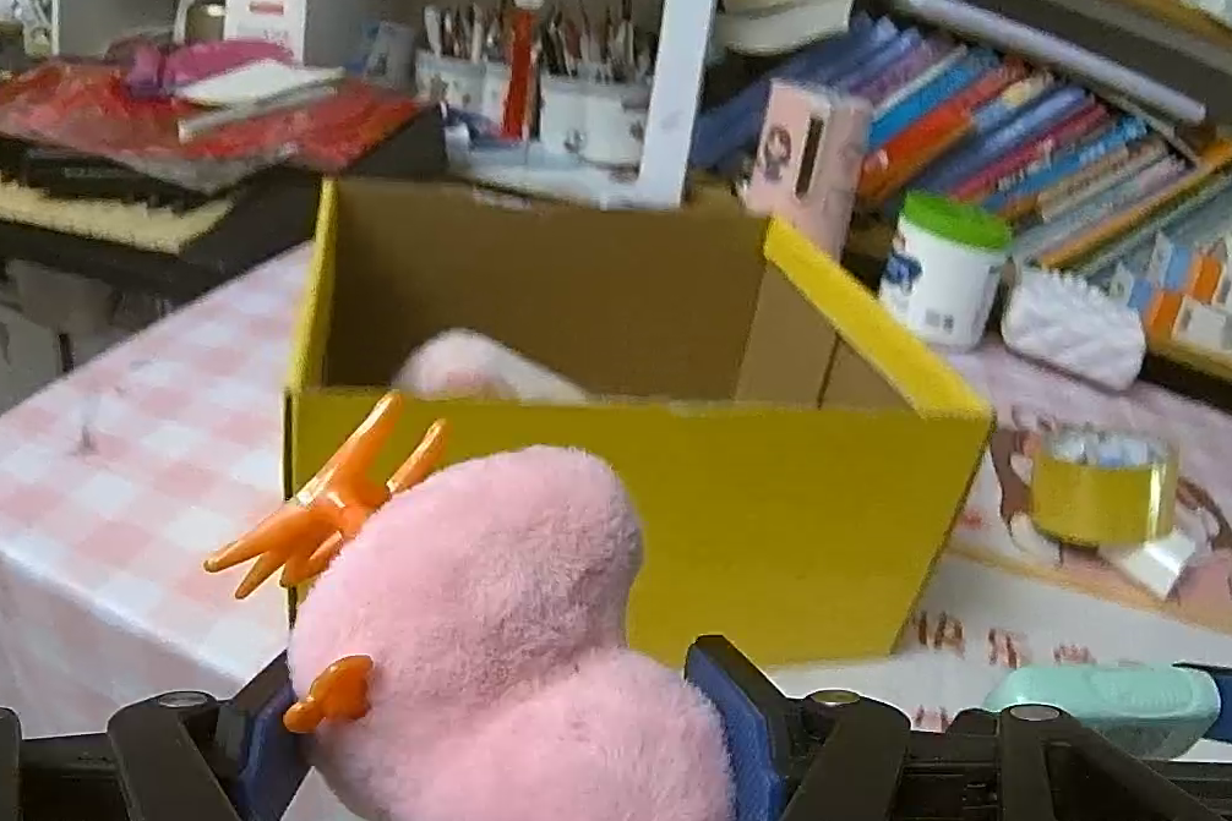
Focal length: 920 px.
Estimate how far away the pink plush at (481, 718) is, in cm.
12.9
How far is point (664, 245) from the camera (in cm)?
47.2
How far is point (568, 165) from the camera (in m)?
0.95
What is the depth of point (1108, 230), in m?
0.71
